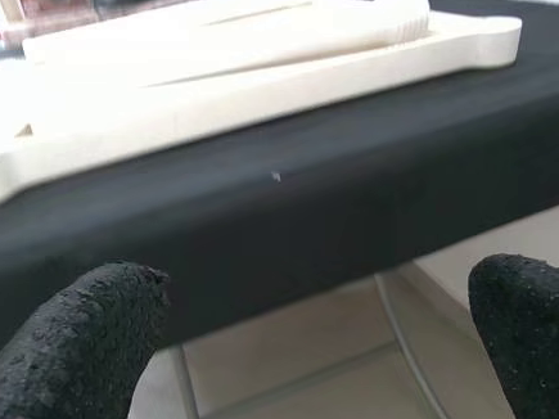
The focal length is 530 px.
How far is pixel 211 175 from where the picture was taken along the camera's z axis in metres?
0.366

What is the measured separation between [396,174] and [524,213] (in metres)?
0.131

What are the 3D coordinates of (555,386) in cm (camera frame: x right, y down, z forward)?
(3.9, 2.5, 7.4)

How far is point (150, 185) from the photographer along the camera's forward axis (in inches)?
14.26

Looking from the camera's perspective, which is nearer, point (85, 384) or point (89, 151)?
point (85, 384)

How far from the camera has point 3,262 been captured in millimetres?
304

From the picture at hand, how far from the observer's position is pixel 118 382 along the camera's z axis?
7.9 centimetres

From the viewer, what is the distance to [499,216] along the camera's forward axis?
41.5cm

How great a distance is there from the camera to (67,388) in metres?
0.063

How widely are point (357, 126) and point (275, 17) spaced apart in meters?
0.351

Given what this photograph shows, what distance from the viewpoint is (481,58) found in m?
0.488

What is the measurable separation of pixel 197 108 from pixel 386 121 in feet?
0.478

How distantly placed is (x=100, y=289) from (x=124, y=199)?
0.279 meters

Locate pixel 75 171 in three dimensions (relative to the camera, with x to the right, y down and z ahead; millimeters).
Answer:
(-152, -28, 392)

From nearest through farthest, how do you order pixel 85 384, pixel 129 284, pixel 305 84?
1. pixel 85 384
2. pixel 129 284
3. pixel 305 84

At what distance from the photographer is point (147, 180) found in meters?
0.371

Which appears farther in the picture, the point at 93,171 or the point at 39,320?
the point at 93,171

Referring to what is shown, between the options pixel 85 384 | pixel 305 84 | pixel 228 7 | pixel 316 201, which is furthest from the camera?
pixel 228 7

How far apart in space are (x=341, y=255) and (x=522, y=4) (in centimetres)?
53.0

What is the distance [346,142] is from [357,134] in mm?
14

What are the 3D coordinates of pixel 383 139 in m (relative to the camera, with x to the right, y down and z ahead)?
(0.074, -0.050, 0.381)

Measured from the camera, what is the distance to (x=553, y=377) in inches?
2.92

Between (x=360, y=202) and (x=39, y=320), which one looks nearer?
(x=39, y=320)
